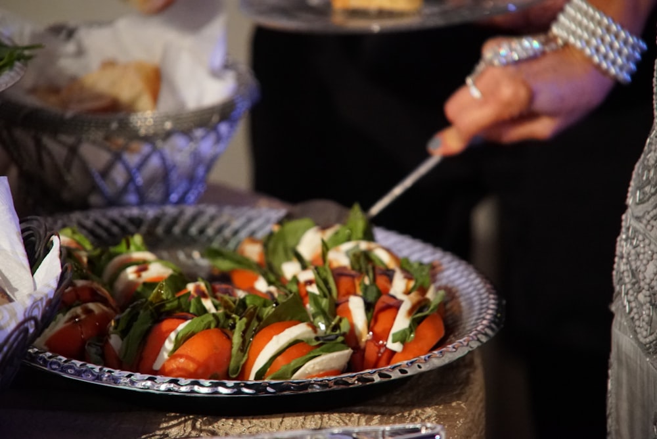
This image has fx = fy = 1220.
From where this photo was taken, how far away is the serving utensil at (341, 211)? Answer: Approximately 1221 millimetres.
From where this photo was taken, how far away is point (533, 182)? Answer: Approximately 1809 millimetres.
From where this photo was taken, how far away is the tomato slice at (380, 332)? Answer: Approximately 984 millimetres.
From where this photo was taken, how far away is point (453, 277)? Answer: Approximately 1119 millimetres.
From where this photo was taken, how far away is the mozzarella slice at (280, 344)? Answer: Approximately 936 millimetres.
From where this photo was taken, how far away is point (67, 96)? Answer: Approximately 1364 millimetres.
